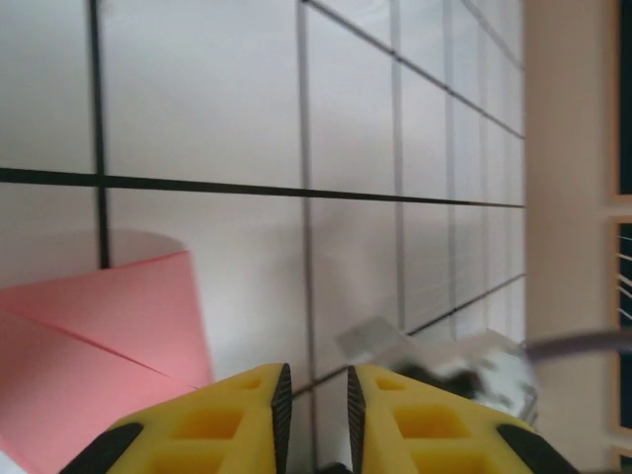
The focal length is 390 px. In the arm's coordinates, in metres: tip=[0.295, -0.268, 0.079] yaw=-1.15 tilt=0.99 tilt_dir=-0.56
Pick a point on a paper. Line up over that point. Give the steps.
Paper: at (136, 310)
Going straight down, the gripper lands at: (159, 338)
Offset right in the picture ≈ -0.009 m
Offset up in the picture ≈ 0.010 m
Picture right, in the arm's axes = (cos(yaw), sin(yaw)) = (cos(-1.15), sin(-1.15)) = (0.408, -0.913)
Picture up, in the arm's axes = (-sin(yaw), cos(yaw)) = (0.913, 0.408)
Move = offset right × picture right + offset up × picture up = -0.009 × (0.408, -0.913) + 0.010 × (0.913, 0.408) = (0.005, 0.012) m
New position = tip + move = (0.295, -0.268) + (0.005, 0.012) = (0.300, -0.256) m
Length of the move = √(0.005² + 0.012²) = 0.013 m
Lined up before the move (within 0.02 m)? 0.013 < 0.02, so yes
